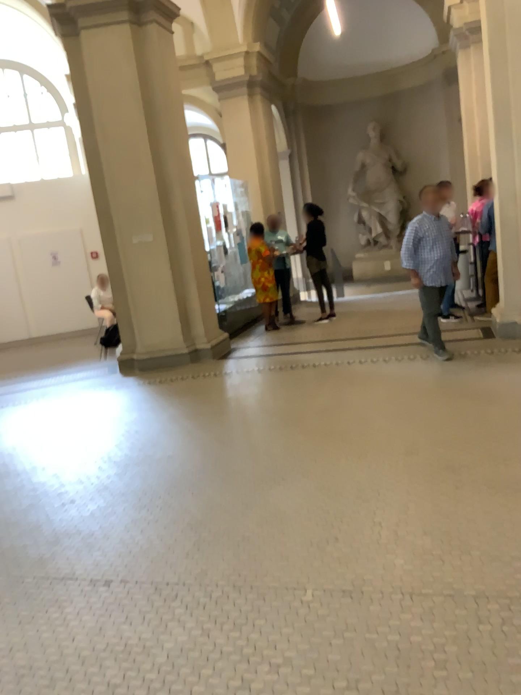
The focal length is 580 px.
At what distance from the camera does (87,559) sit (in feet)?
9.59

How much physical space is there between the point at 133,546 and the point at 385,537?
4.16 ft

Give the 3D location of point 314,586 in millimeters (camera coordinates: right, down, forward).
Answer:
(221, 999, 2426)

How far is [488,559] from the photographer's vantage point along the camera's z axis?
96.4 inches

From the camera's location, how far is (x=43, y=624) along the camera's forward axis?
245 centimetres

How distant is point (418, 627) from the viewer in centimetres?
211

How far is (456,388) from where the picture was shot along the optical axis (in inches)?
187

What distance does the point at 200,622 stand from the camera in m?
2.31

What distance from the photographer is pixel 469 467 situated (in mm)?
3330

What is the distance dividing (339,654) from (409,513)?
102 centimetres

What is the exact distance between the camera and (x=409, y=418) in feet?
14.0

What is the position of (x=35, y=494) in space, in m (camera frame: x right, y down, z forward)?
(-1.48, 0.97, 3.81)

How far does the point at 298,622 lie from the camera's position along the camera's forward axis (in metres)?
2.22

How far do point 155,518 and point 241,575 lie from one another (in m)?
0.84

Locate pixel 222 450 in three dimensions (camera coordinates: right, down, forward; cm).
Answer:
(-28, 75, 415)

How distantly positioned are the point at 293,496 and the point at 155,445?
152 centimetres
